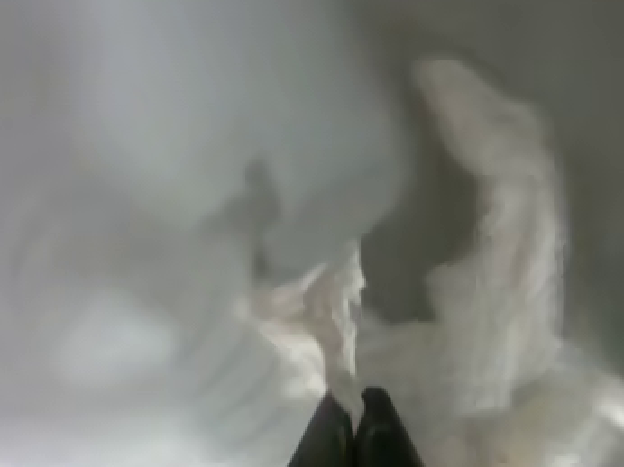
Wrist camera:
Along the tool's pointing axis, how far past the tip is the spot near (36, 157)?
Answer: about 0.7 in
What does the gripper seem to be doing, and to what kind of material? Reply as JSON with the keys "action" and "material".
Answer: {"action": "gripping or picking up", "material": "crumpled, whitish, tissue-like material"}
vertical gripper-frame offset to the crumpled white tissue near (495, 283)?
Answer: 0.6 in up
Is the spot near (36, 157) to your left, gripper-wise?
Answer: yes
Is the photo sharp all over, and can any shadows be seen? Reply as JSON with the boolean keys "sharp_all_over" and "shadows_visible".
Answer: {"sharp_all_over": false, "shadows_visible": true}
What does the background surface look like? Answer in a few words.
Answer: Smooth, pale grey and blurry
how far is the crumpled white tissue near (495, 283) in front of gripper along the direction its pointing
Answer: about 0.7 in
